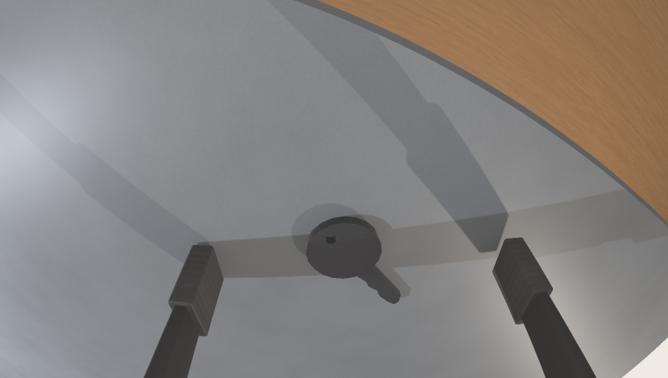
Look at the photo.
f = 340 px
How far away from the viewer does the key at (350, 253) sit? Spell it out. Eleven centimetres.
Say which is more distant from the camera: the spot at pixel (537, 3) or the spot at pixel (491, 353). The spot at pixel (537, 3).
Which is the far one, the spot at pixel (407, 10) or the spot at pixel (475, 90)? The spot at pixel (407, 10).
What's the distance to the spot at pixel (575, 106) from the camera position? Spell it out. One hundred six centimetres.
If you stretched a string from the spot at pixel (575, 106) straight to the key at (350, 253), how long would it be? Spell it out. One hundred thirty-eight centimetres.
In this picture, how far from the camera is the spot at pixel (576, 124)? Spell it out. One hundred ten centimetres.
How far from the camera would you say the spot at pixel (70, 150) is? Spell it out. Nine centimetres.
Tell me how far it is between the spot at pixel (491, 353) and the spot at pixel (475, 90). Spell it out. Sixteen centimetres.
